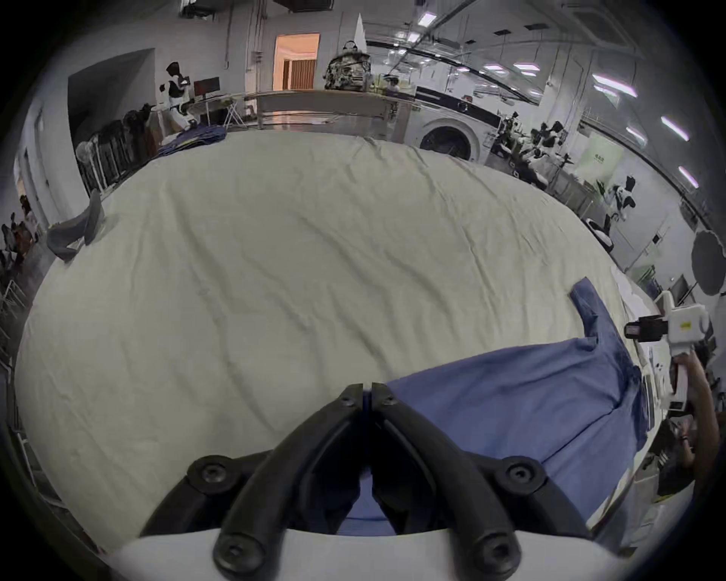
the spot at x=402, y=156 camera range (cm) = 54.4
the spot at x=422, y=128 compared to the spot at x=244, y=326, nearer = spot at x=244, y=326
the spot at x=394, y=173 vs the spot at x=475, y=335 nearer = spot at x=475, y=335
